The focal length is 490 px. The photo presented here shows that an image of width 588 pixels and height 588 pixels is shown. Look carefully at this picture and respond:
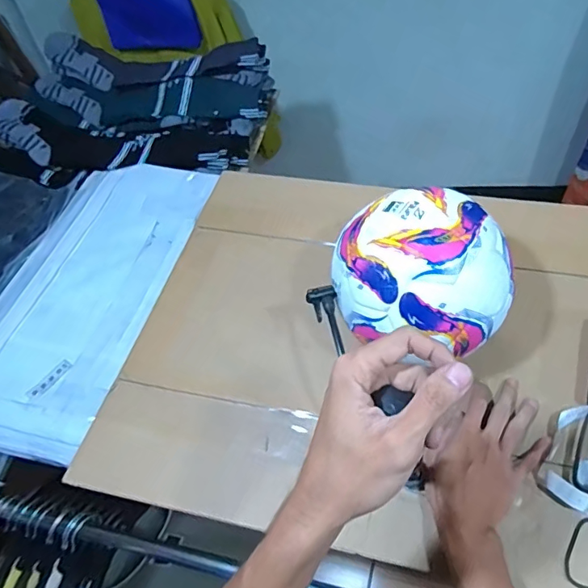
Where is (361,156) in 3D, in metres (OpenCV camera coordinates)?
(0.286, -0.570, 1.933)

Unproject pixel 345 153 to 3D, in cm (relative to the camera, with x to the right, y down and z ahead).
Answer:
(22.0, -58.3, 193.8)

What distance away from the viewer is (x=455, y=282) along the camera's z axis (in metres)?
0.466

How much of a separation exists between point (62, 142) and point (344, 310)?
91.8cm

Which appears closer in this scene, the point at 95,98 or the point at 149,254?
the point at 149,254

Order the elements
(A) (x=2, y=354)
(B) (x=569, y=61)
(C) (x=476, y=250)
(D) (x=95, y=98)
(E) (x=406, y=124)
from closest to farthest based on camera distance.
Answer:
(C) (x=476, y=250)
(A) (x=2, y=354)
(D) (x=95, y=98)
(B) (x=569, y=61)
(E) (x=406, y=124)

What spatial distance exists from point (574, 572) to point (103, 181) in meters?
0.883

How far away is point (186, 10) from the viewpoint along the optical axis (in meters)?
1.407

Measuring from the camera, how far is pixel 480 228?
48.2 centimetres

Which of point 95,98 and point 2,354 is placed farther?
point 95,98

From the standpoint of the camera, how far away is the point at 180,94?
1073 mm

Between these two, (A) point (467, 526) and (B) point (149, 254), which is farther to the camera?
(B) point (149, 254)

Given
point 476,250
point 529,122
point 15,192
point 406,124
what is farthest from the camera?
point 406,124

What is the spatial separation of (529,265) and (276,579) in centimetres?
51.0

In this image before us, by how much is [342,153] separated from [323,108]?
0.197 metres

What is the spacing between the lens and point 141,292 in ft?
2.551

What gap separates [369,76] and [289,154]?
0.442 m

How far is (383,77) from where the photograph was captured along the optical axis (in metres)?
1.731

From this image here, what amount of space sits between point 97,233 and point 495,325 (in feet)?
2.130

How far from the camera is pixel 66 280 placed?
0.807 meters

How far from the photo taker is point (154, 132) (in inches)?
42.47

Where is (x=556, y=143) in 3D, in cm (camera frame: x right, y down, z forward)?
(98.7, -56.6, 164.9)

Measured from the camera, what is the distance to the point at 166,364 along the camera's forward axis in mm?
704
